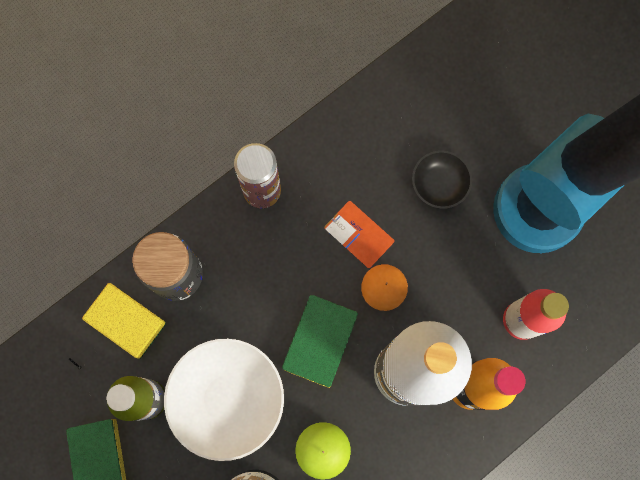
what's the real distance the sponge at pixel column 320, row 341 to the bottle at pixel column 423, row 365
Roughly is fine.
28 centimetres.
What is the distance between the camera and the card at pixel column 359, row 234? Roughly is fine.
113 centimetres.
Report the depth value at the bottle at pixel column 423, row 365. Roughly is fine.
81 centimetres.
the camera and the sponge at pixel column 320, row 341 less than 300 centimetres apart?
Yes.
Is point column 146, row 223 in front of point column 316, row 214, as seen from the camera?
No.
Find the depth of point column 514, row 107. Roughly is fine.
117 centimetres.
